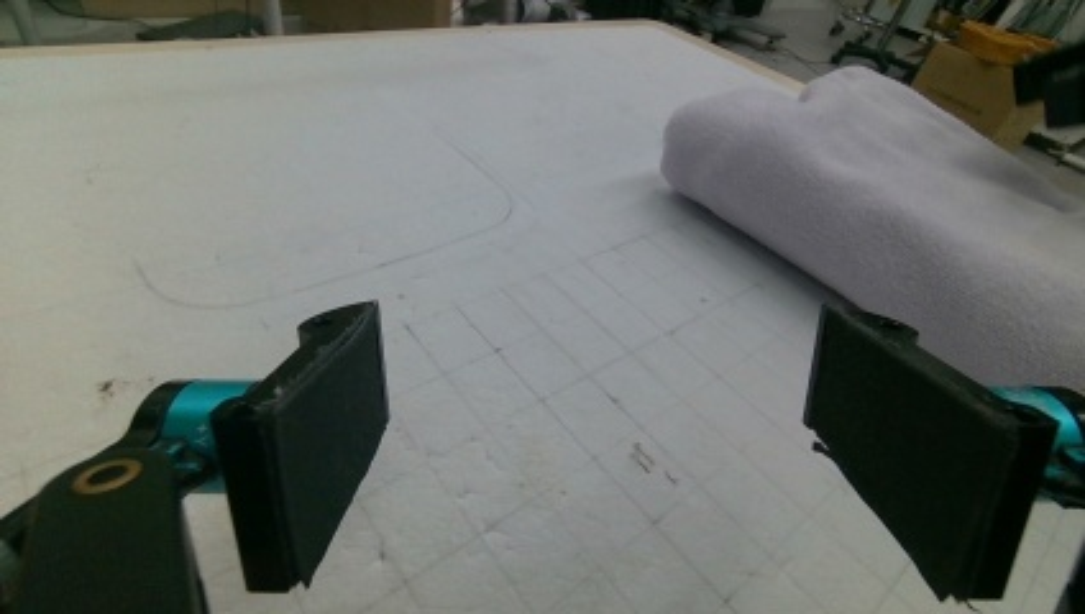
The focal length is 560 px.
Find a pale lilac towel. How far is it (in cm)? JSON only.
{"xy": [845, 172], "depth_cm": 22.3}
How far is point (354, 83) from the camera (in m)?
0.321
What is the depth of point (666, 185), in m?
0.289
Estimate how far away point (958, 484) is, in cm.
6.6
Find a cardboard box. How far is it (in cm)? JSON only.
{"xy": [963, 83], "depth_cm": 221.2}
